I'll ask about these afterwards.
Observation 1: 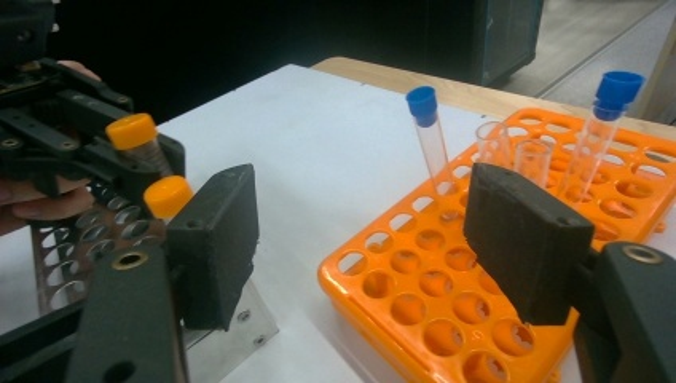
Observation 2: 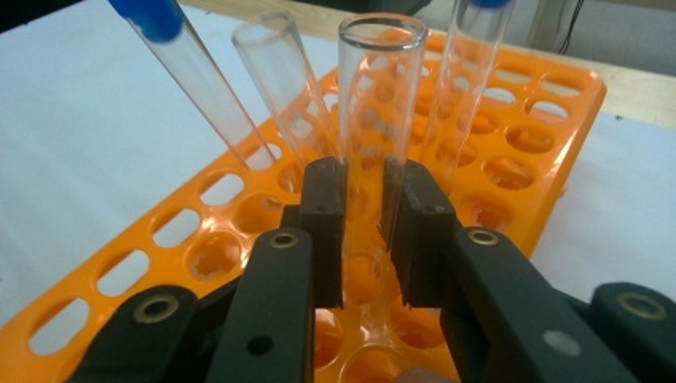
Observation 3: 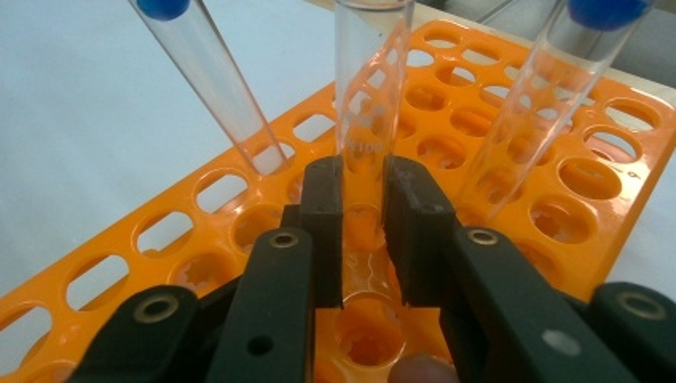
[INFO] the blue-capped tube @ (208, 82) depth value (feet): 0.3
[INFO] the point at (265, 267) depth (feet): 0.2
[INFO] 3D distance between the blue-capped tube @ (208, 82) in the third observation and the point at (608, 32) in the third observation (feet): 0.3
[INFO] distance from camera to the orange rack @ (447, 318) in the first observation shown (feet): 0.6
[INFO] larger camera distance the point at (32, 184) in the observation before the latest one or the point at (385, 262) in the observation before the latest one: point at (32, 184) in the observation before the latest one
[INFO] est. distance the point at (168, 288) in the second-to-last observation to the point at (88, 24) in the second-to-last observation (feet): 1.6
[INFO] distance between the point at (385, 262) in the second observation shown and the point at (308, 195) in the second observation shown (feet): 0.1
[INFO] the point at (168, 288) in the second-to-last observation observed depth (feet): 0.2
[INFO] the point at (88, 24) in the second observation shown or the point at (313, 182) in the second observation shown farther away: point at (88, 24) in the second observation shown
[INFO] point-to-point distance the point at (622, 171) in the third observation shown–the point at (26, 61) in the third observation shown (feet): 1.3
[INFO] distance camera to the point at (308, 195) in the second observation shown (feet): 0.3
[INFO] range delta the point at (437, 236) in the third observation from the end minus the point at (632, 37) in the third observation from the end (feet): -5.8
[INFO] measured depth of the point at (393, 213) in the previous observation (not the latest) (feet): 0.3
